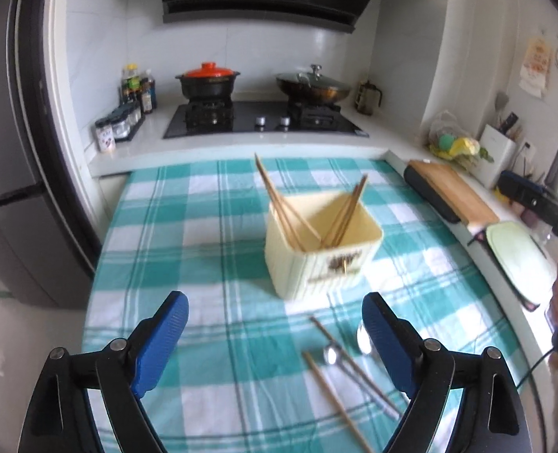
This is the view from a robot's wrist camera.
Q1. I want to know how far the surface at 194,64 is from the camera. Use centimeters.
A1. about 91.6cm

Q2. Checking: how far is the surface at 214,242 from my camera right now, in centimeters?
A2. about 47.5cm

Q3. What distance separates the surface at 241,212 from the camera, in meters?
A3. about 0.550m

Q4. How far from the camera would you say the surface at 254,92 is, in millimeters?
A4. about 1093mm

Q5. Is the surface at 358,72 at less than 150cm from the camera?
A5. yep

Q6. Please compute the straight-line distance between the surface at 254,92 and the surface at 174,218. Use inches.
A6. about 35.1in

